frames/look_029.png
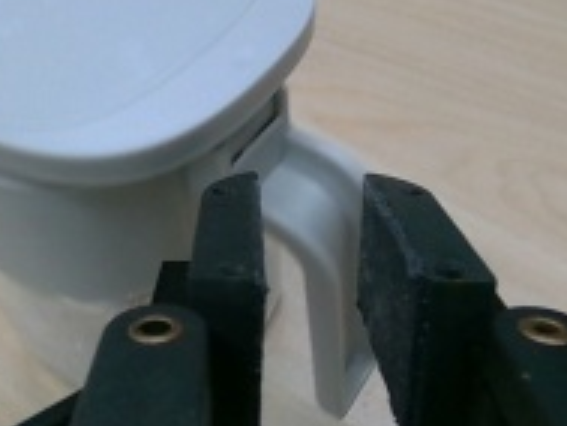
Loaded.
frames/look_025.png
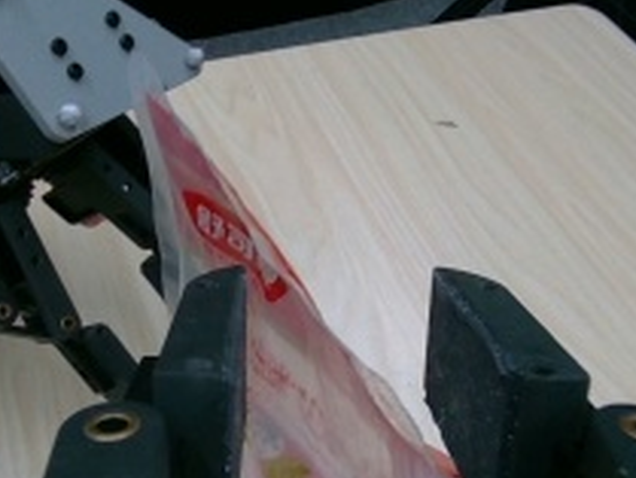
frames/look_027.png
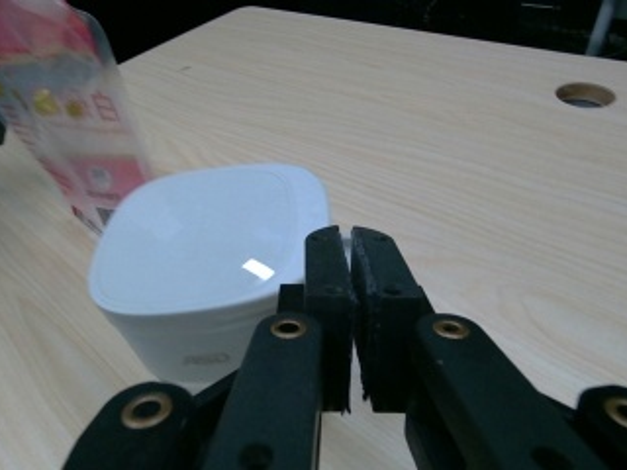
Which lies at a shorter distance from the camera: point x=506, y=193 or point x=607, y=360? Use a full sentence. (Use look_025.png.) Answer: Between point x=506, y=193 and point x=607, y=360, the one that comes first in depth is point x=607, y=360.
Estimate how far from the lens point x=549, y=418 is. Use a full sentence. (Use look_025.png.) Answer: The camera sees point x=549, y=418 at a depth of 75 mm.
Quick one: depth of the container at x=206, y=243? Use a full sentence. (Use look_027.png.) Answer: In camera coordinates, the container at x=206, y=243 has a depth of 153 mm.
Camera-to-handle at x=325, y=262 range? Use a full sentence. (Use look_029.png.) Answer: The handle at x=325, y=262 sits 115 mm from the camera.
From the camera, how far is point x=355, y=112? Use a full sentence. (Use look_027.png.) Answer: Along the camera's viewing axis, point x=355, y=112 is 422 mm out.
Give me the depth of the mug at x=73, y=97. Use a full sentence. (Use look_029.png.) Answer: The distance from the camera to the mug at x=73, y=97 comes out to 107 mm.
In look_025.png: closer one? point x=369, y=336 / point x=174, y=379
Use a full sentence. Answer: Depth-wise, of point x=369, y=336 and point x=174, y=379, the nearer is point x=174, y=379.
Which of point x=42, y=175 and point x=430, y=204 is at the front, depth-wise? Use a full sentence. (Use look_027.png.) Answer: Comparing point x=42, y=175 with point x=430, y=204, the nearer to the camera is point x=430, y=204.
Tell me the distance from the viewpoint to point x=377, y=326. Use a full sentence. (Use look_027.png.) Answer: The range from the camera to point x=377, y=326 is 78 mm.
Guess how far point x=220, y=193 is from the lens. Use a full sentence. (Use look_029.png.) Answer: Point x=220, y=193 lies at roughly 96 mm from the camera.
